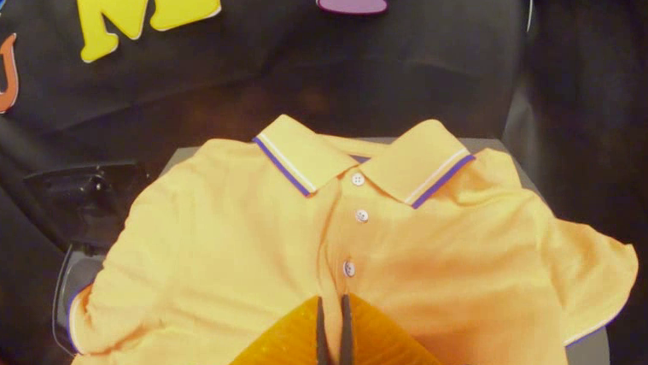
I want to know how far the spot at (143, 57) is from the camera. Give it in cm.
Relative to the camera, the spot at (143, 57) sits at a depth of 43.4 cm.
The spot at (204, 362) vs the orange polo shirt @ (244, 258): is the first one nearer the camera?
yes
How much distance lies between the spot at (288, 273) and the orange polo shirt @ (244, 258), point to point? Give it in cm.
Straight-line distance, the spot at (288, 273) to the orange polo shirt @ (244, 258): 3.0 cm.
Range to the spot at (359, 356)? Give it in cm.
The spot at (359, 356) has a depth from the camera of 8.2 cm.
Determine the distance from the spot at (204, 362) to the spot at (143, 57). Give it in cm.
In the real scene, the spot at (204, 362) and the spot at (143, 57) are separated by 62.8 cm, point to point.
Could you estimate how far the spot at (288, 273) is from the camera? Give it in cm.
From the look of it, the spot at (288, 273) is 15.1 cm from the camera.
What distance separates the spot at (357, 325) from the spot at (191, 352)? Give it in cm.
The distance from the spot at (357, 325) to the spot at (191, 352) is 9.5 cm.
